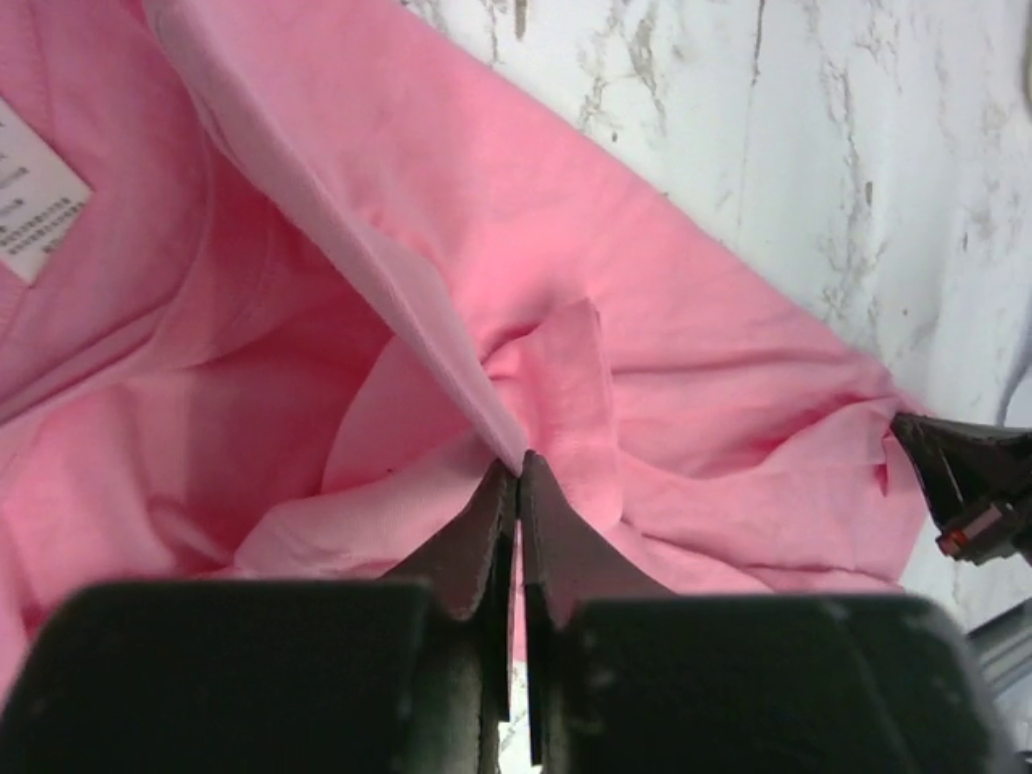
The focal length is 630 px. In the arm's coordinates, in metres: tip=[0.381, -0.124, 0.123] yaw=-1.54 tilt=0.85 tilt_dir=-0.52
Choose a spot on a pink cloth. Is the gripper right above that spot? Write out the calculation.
Pink cloth: pixel (495, 297)
Where the gripper would land: (409, 411)
Gap right in the image ≈ 0.049 m
Gap up in the image ≈ 0.036 m
Image right, in the arm's axes = (cos(yaw), sin(yaw)) = (cos(-1.54), sin(-1.54)) = (0.031, -1.000)
Image up, in the arm's axes = (-sin(yaw), cos(yaw)) = (1.000, 0.031)
Move = gap right × image right + gap up × image up = 0.049 × (0.031, -1.000) + 0.036 × (1.000, 0.031) = (0.038, -0.048) m
New position = tip + move = (0.381, -0.124) + (0.038, -0.048) = (0.419, -0.172) m
Length of the move = √(0.038² + (-0.048)²) = 0.061 m
Lined up (within 0.02 m)? 0.061 ≥ 0.02, so no
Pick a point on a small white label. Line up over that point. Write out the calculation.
Small white label: pixel (44, 194)
Where the gripper would land: (409, 411)
Gap right in the image ≈ -0.096 m
Gap up in the image ≈ 0.069 m
Image right, in the arm's axes = (cos(yaw), sin(yaw)) = (cos(-1.54), sin(-1.54)) = (0.031, -1.000)
Image up, in the arm's axes = (-sin(yaw), cos(yaw)) = (1.000, 0.031)
Move = gap right × image right + gap up × image up = -0.096 × (0.031, -1.000) + 0.069 × (1.000, 0.031) = (0.066, 0.098) m
New position = tip + move = (0.381, -0.124) + (0.066, 0.098) = (0.447, -0.026) m
Length of the move = √(0.066² + 0.098²) = 0.118 m
Lined up to begin with (within 0.02 m)? 0.118 ≥ 0.02, so no
